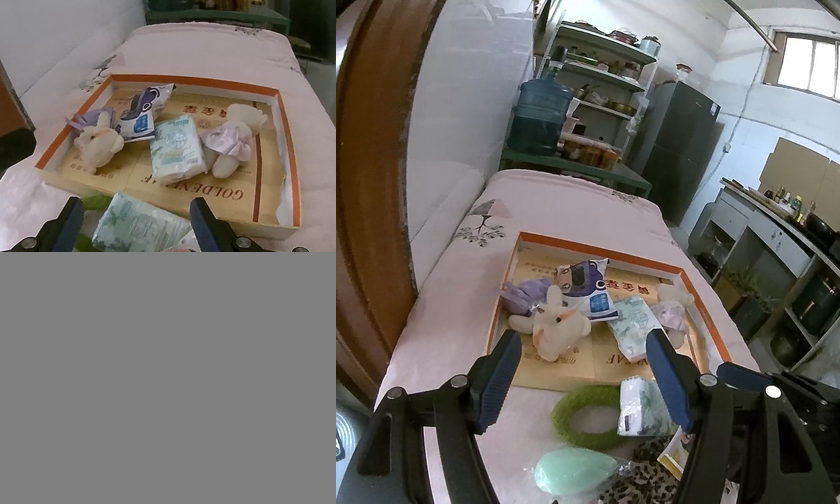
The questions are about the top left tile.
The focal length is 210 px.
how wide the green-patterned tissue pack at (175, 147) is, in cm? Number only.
5.6
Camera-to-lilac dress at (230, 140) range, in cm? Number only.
20.8
